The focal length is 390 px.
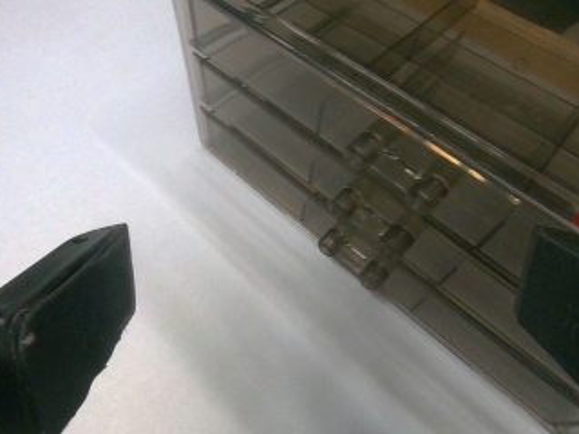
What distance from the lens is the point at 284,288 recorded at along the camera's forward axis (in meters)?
0.199

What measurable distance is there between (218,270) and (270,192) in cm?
5.1

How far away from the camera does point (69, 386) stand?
0.198 feet

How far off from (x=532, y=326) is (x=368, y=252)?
10.0 cm

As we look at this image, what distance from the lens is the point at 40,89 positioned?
0.260 meters

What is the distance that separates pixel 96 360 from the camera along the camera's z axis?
67 millimetres

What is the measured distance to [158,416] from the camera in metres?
0.167

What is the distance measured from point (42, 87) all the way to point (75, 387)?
0.265 metres

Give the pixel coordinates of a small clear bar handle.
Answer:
(389, 178)

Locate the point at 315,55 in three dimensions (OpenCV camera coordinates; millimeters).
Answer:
(9, -55, 134)

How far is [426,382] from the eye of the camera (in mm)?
179

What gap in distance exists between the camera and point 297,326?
18.9 cm

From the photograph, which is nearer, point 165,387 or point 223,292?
point 165,387

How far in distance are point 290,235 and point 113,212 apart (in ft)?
0.324

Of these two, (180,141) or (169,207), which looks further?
(180,141)

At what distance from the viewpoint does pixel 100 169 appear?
0.753ft

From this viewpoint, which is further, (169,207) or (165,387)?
(169,207)

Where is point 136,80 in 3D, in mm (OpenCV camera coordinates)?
(-105, -94, 268)
